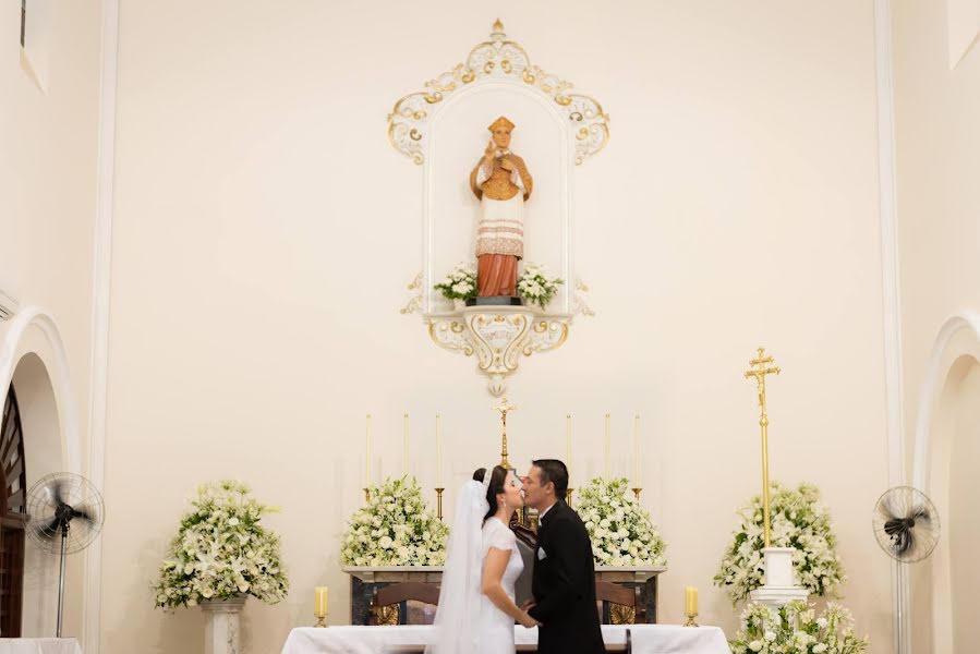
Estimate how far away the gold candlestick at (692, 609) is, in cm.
801.6
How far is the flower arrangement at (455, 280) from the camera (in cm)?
1053.9
